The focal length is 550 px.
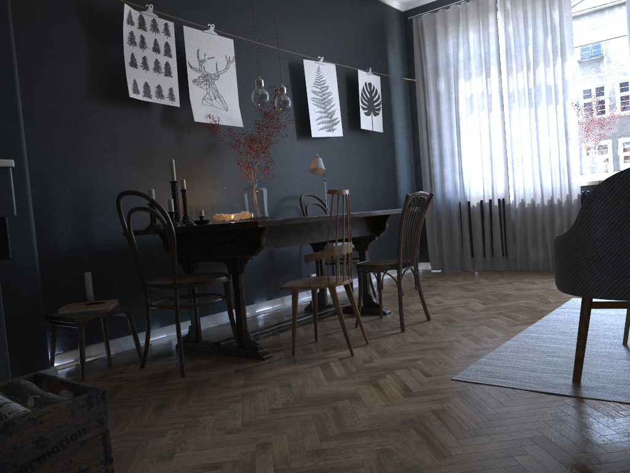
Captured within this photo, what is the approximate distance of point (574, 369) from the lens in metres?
2.12

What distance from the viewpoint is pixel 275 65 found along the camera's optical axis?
4517mm

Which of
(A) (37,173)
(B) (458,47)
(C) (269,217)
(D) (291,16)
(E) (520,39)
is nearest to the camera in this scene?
(A) (37,173)

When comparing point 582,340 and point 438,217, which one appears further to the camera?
point 438,217

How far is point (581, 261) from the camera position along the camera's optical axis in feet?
6.43

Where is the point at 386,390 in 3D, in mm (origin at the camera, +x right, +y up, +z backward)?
(287, -587, -2204)

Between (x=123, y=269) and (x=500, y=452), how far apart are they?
2.53 metres

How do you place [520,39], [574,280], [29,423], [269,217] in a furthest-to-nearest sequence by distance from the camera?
[520,39] → [269,217] → [574,280] → [29,423]

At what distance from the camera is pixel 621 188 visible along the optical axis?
1.79m

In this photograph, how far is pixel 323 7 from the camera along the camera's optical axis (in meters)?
5.05

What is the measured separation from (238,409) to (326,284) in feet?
2.78

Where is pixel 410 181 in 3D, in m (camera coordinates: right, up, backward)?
(1.09, 0.73, -6.24)

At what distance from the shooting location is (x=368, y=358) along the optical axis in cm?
270

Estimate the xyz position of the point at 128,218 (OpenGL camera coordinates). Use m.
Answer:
(-0.94, 0.13, -2.76)

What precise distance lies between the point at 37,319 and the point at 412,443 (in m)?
1.94

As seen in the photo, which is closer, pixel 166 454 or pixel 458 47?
pixel 166 454

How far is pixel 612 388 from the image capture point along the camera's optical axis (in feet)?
6.60

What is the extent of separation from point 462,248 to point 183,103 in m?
3.42

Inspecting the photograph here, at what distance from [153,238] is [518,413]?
2505mm

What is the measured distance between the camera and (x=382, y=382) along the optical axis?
231 centimetres

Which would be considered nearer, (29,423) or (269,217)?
(29,423)

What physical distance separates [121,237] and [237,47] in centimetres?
178

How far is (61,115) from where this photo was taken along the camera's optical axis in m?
3.10
